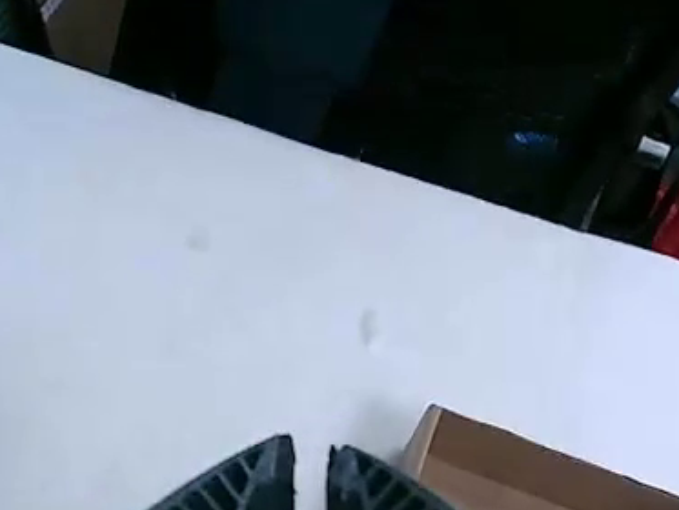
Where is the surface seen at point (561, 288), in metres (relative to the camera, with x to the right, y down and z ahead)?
(0.130, 0.020, 0.480)

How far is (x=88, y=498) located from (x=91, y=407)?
0.046m

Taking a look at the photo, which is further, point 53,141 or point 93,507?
point 53,141

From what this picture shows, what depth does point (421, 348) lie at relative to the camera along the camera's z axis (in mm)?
443

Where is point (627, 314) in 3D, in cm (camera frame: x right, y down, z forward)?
(16.9, 3.5, 47.9)

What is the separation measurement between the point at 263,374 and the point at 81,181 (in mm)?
162

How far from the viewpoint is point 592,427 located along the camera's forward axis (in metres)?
0.435

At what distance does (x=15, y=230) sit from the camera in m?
0.454

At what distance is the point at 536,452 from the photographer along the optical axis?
1.255 ft

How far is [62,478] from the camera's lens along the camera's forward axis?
0.378 meters

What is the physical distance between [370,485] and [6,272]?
0.367m

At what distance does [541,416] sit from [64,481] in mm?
244

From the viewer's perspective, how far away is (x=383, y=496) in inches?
4.54

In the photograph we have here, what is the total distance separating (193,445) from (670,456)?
0.830 feet

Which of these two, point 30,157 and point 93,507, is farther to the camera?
point 30,157

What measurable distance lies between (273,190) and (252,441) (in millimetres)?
160

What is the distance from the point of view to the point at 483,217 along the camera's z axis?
0.499 m

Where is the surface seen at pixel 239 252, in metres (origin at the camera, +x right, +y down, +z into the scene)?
(-0.056, -0.001, 0.464)

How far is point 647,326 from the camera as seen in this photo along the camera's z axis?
477 mm

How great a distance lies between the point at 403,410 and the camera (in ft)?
1.382
